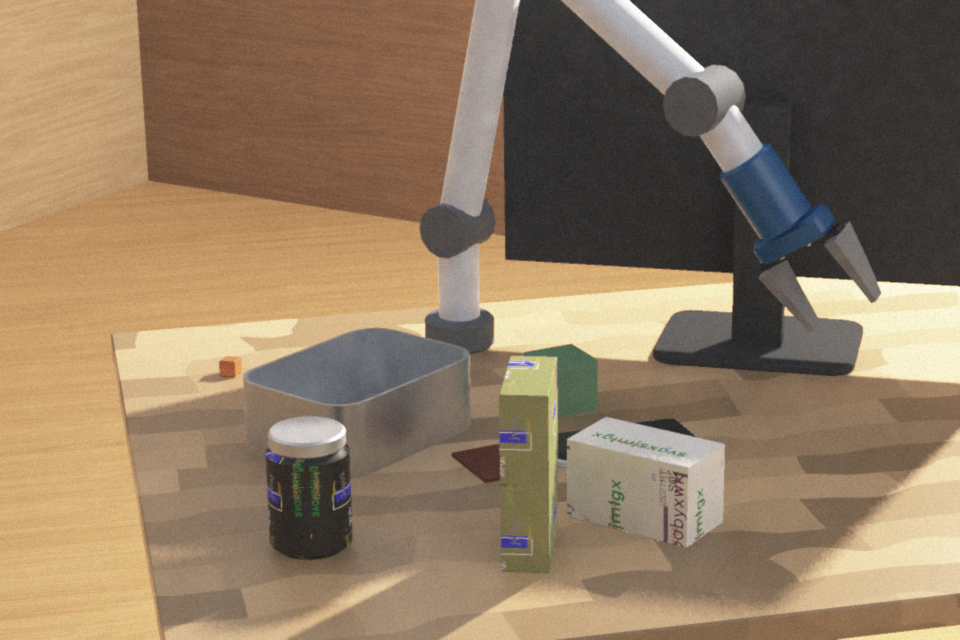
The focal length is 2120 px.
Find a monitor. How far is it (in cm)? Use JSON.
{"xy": [664, 192], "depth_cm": 234.1}
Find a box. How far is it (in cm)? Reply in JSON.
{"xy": [528, 464], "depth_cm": 178.9}
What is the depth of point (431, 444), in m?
2.101
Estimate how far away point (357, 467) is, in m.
2.024
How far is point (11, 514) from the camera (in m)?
3.698
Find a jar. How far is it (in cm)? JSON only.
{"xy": [309, 488], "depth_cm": 182.5}
